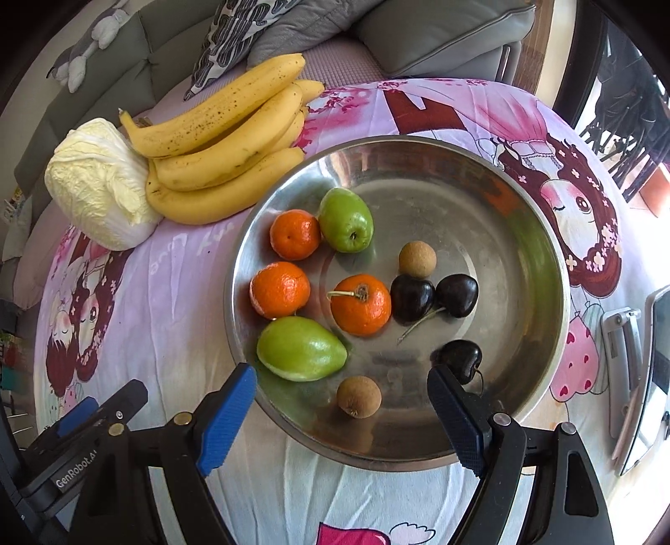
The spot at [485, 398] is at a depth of 14 cm.
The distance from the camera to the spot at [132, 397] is 12 cm.
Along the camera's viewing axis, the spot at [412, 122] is 23 cm out.
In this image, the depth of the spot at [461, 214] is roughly 18 cm.
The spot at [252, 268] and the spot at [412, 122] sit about 23 cm from each other.
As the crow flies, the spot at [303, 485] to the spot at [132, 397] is 13 cm.
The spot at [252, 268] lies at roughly 18 cm from the camera.
